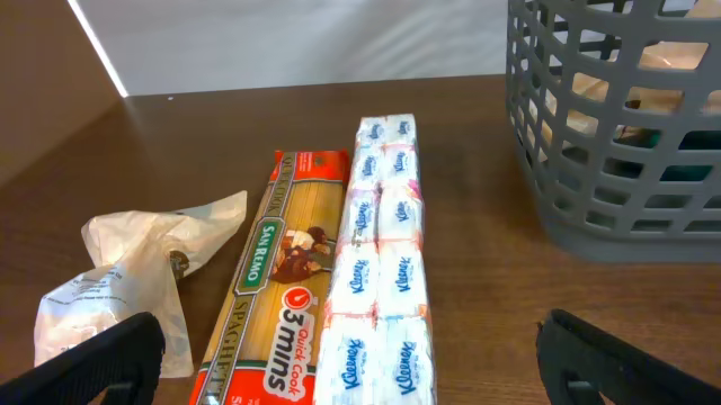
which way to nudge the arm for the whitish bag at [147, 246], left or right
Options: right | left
left
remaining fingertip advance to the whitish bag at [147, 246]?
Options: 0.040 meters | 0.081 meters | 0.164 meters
0.164 meters
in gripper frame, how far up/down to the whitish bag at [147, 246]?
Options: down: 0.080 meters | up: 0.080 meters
down: 0.080 meters
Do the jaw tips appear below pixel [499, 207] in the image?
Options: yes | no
yes
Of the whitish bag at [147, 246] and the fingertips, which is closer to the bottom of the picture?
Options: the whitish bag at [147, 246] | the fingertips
the fingertips
